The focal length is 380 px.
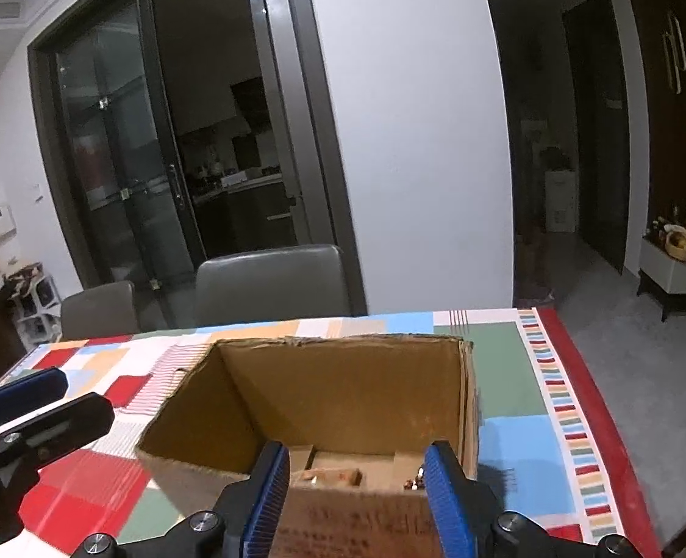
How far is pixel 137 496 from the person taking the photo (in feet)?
1.145

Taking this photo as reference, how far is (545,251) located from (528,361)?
104.95 inches

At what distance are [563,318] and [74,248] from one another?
107.45 inches

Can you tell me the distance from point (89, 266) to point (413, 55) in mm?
1911

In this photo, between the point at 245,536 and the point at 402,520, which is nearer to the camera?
the point at 245,536

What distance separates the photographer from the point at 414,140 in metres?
1.234

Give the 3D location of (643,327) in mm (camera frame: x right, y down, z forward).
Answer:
(1651, 181, 1579)

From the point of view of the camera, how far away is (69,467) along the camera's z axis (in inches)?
15.92

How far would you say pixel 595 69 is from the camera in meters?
2.099

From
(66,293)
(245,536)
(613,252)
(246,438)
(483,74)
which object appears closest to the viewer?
(245,536)

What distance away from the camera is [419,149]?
124.5cm

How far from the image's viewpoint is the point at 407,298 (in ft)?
4.855

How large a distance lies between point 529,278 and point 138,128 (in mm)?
2252

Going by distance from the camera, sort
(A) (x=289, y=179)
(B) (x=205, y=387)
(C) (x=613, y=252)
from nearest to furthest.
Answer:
1. (B) (x=205, y=387)
2. (A) (x=289, y=179)
3. (C) (x=613, y=252)

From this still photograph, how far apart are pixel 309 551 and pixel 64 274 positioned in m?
2.244

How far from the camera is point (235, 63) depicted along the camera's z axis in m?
3.141

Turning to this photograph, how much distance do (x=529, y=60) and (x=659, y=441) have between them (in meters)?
3.325

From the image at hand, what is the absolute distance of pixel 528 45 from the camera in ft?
8.978

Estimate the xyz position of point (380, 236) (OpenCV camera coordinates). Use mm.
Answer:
(137, -160, 1403)

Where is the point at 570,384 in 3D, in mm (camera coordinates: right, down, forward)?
(288, 122, 400)

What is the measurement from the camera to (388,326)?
615 millimetres

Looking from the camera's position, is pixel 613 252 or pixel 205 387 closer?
pixel 205 387

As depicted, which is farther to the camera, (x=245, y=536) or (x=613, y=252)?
(x=613, y=252)
